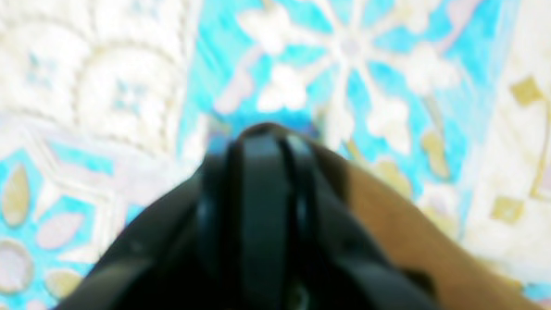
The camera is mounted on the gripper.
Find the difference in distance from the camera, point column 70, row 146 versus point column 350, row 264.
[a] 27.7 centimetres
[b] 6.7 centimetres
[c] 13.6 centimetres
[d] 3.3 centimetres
b
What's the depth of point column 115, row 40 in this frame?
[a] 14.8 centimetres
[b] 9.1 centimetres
a
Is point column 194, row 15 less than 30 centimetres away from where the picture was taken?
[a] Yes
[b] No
a
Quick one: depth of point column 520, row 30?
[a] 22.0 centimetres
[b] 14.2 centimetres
b
